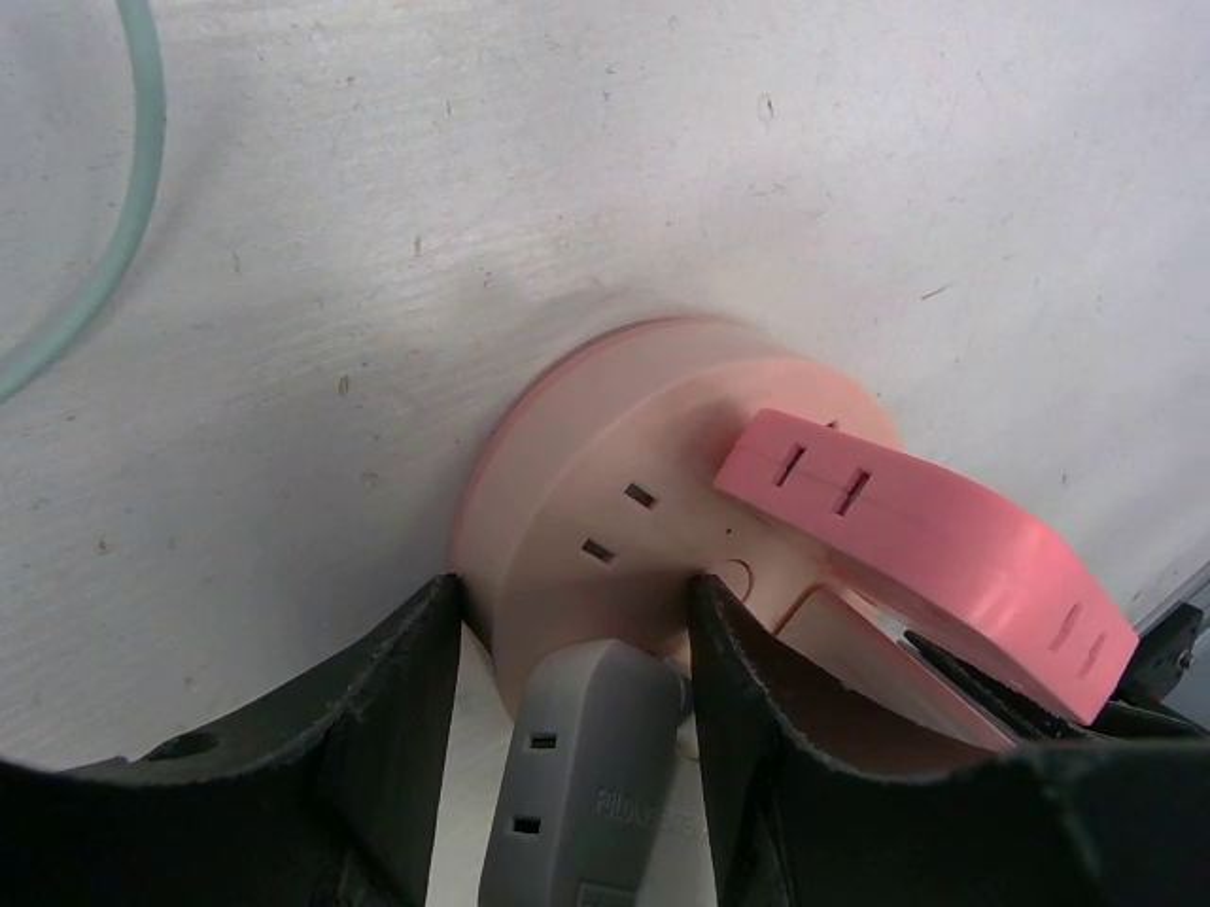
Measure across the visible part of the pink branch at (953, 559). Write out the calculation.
Actual span ≈ 6.7 cm
Opposite edges: (748, 427), (1123, 668)
Span in pixels = √((1123 − 748)² + (668 − 427)²) = 446 px
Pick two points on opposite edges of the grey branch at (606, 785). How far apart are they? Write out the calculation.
Actual span ≈ 2.7 cm
Opposite edges: (505, 763), (666, 799)
Span in pixels = √((666 − 505)² + (799 − 763)²) = 165 px
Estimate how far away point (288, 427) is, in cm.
12.2
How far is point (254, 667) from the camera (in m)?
0.14
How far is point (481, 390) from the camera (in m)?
0.14
